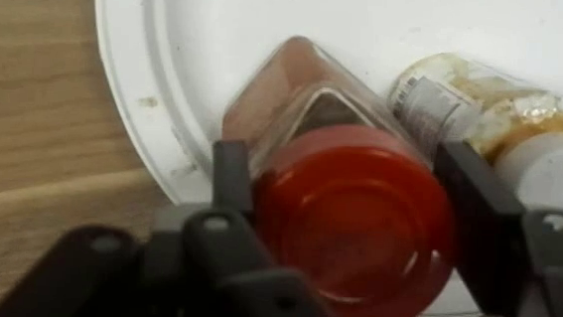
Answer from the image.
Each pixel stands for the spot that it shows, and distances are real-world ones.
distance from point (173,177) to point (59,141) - 1.9 inches
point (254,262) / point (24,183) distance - 6.7 inches
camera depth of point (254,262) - 4.5 inches
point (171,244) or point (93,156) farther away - point (93,156)
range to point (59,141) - 10.0 inches
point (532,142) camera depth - 6.8 inches
